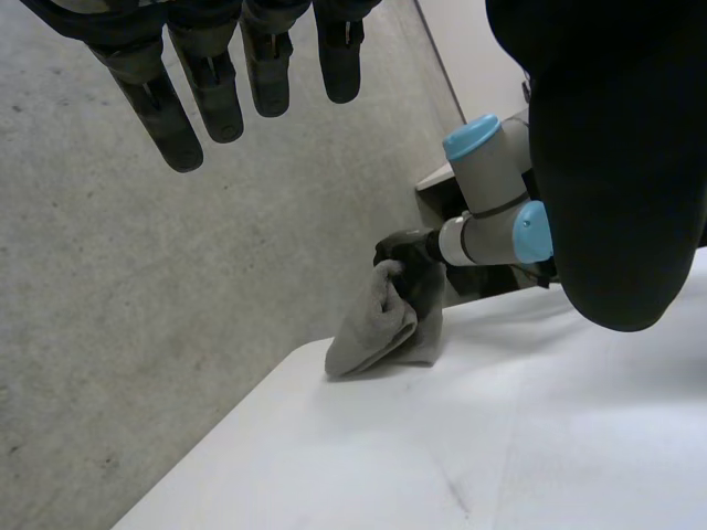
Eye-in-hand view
- Camera distance of pixel (474, 349), in inches?
- 23 in
- What depth would a depth sensor at the camera report for pixel (22, 128), in inches?
- 25 in
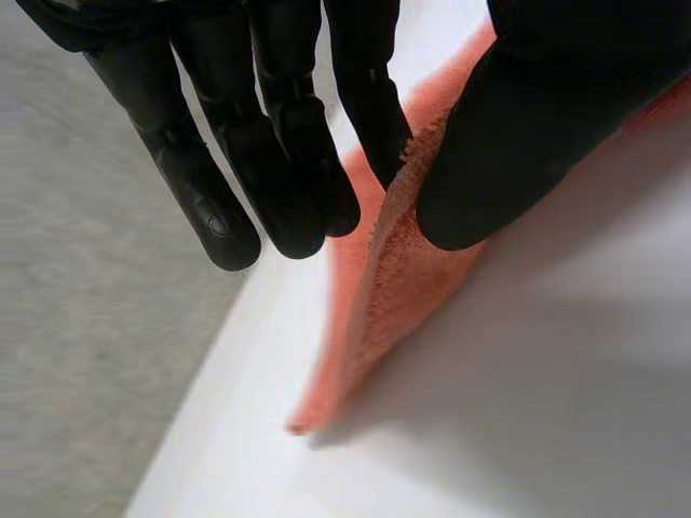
- Camera distance of pixel (27, 370), in inches?
- 16 in
- What depth would a depth sensor at the camera report for pixel (141, 385), in inches?
- 18 in
